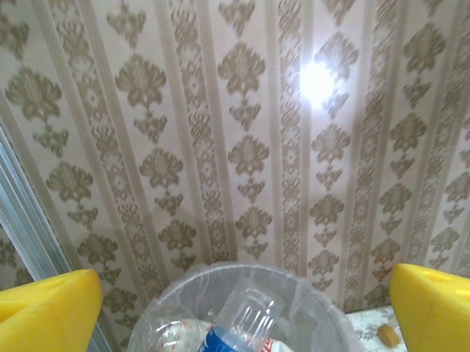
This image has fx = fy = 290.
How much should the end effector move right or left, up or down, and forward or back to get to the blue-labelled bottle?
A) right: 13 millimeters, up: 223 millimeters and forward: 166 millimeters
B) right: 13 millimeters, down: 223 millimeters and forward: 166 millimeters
B)

